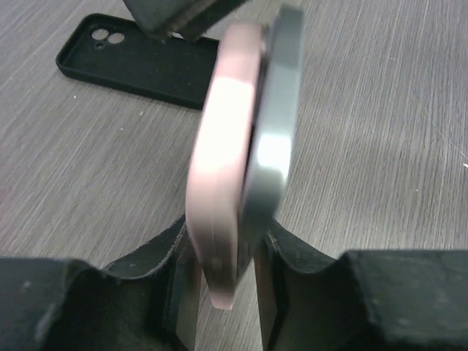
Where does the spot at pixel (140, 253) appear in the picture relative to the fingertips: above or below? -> below
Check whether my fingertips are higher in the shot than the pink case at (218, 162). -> no
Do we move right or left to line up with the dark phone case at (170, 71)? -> left
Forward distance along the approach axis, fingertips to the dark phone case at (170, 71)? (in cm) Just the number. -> 16.3
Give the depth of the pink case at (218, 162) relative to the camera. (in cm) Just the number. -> 5.9
